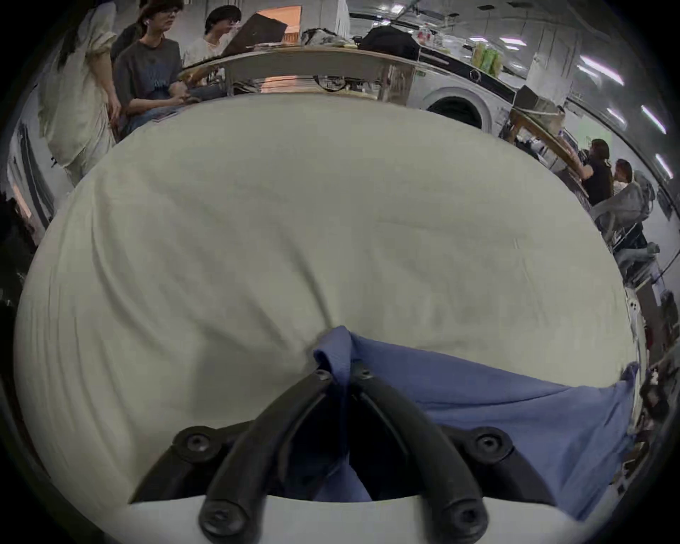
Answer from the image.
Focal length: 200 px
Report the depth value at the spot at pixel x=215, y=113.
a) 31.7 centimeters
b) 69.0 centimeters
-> a
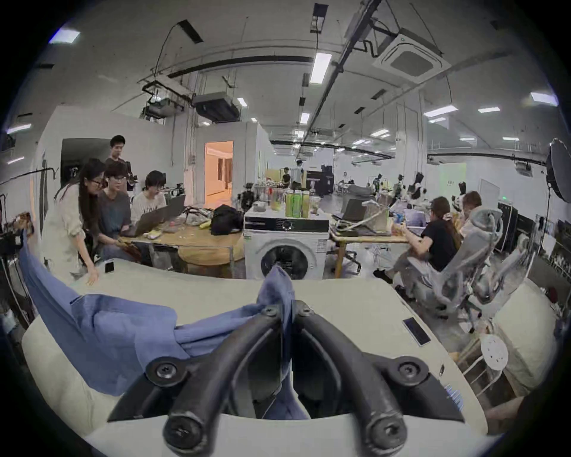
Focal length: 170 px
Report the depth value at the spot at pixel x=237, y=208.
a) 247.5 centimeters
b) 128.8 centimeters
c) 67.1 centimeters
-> a
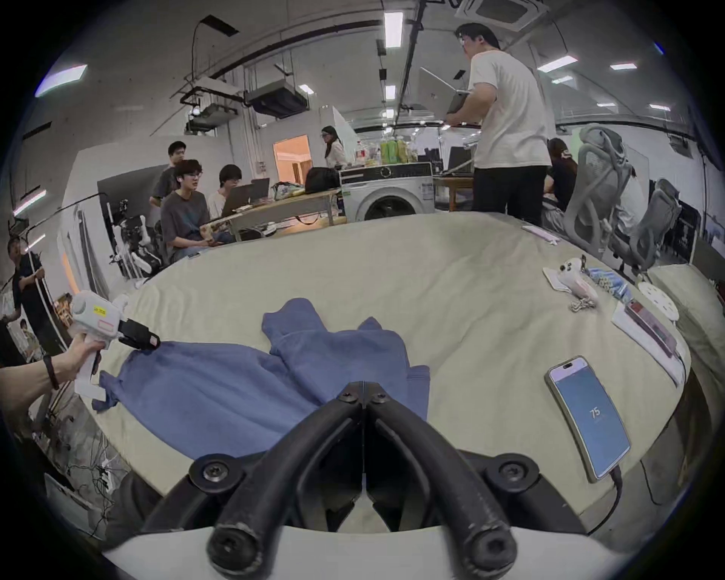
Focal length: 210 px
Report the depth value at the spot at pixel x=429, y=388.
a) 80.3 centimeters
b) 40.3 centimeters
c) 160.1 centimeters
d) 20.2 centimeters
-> d
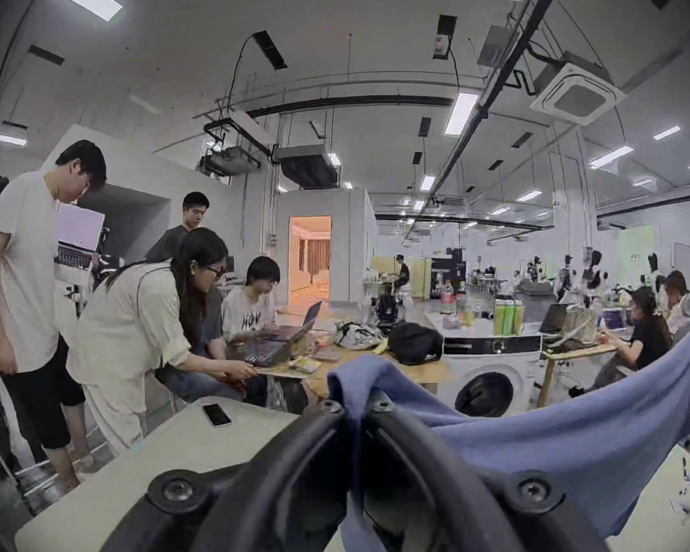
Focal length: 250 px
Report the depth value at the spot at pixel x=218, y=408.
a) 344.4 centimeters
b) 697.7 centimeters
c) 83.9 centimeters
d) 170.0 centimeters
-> c
